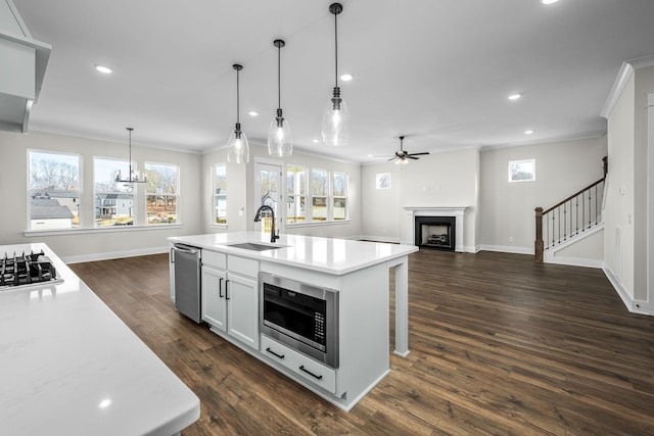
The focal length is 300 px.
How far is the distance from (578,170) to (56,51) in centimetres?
896

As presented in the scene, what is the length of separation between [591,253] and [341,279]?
6.32 metres

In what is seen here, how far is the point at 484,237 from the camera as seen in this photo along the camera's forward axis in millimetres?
7766

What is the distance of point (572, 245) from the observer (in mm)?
5820

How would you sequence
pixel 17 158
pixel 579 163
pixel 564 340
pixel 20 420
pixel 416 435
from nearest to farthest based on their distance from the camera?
pixel 20 420, pixel 416 435, pixel 564 340, pixel 17 158, pixel 579 163

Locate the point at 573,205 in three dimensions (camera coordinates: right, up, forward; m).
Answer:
(5.42, 0.27, 6.50)

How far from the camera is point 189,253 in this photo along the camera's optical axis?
298 centimetres

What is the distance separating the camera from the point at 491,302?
12.1 ft

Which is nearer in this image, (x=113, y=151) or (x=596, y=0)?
(x=596, y=0)

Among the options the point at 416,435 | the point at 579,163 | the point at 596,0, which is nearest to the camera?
the point at 416,435

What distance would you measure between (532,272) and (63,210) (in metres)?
9.01

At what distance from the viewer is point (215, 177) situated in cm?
757

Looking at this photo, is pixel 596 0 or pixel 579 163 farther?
pixel 579 163

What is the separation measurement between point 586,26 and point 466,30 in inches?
40.2

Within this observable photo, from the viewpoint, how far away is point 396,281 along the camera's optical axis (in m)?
2.36

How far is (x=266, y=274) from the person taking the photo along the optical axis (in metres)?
2.17

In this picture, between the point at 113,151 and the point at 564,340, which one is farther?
the point at 113,151

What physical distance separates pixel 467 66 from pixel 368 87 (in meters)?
1.17

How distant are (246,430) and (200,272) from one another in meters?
1.60

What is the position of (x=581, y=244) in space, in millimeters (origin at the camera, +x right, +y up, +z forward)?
(4914, -512, 5707)

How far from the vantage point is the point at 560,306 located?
353 cm

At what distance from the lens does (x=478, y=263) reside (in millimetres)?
6039

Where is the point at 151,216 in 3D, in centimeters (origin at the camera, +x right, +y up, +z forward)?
(-423, 2, 714)
